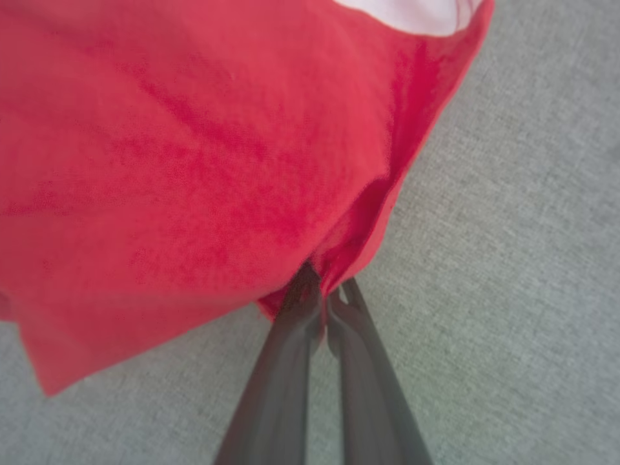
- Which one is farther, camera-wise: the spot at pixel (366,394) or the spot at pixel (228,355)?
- Looking at the spot at pixel (366,394) and the spot at pixel (228,355), the one further back is the spot at pixel (228,355).
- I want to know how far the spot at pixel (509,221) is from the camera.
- The distance between the lens and the spot at pixel (509,221) is 10.7 centimeters.
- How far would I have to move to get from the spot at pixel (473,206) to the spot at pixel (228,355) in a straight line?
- Between the spot at pixel (473,206) and the spot at pixel (228,355), the distance is 9.8 centimeters.
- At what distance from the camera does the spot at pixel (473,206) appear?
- From the viewpoint of this photo, the spot at pixel (473,206) is 10.8 centimeters away.
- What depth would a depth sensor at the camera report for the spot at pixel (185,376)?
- The spot at pixel (185,376) is at a depth of 11.0 centimeters.
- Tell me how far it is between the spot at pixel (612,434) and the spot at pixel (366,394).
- Taking depth into account, the spot at pixel (612,434) and the spot at pixel (366,394) are 10.6 centimeters apart.
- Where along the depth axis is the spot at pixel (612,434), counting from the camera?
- The camera's distance to the spot at pixel (612,434) comes out to 10.2 centimeters.
